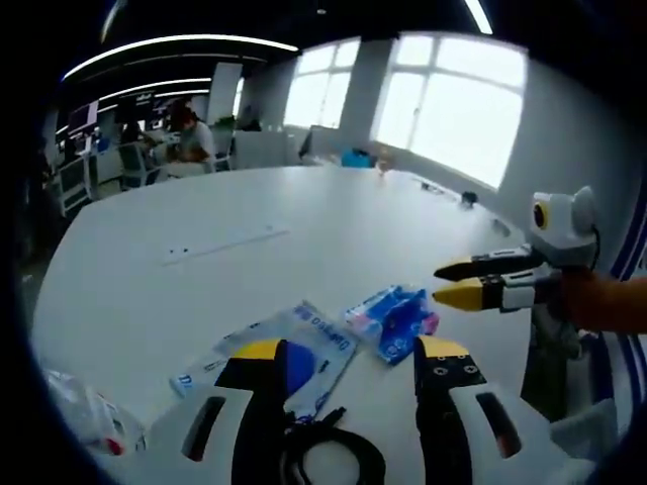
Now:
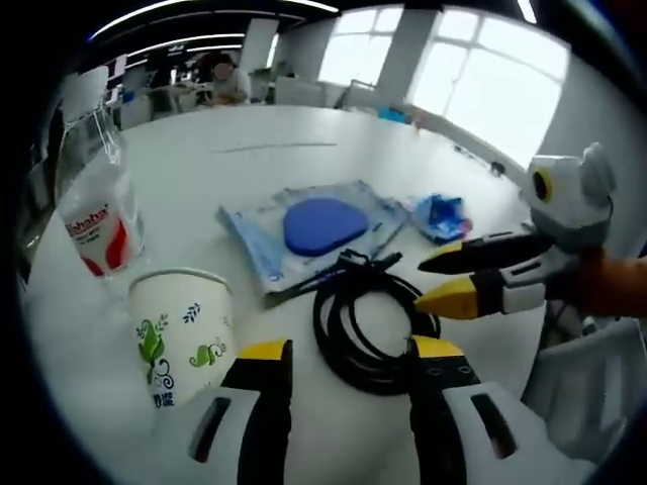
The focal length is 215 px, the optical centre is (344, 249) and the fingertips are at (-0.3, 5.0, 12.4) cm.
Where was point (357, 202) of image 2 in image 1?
[301, 336]
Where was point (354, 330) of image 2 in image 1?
[305, 483]
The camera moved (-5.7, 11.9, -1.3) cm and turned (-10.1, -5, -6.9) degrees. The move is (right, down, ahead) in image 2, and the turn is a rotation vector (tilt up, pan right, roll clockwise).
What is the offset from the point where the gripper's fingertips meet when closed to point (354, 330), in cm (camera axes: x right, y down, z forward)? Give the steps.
Same point in image 1: (305, 483)
Lens distortion: too large to triangulate
Depth by eye ≈ 15.2 cm
Right of the camera ≈ 0.7 cm
Down from the camera ≈ 6.0 cm
Offset = (right, down, depth) − fingertips = (0.7, 6.0, 15.2) − (-0.3, 5.0, 12.4) = (1.0, 1.0, 2.8) cm
Would the fingertips close on that exact spot? no
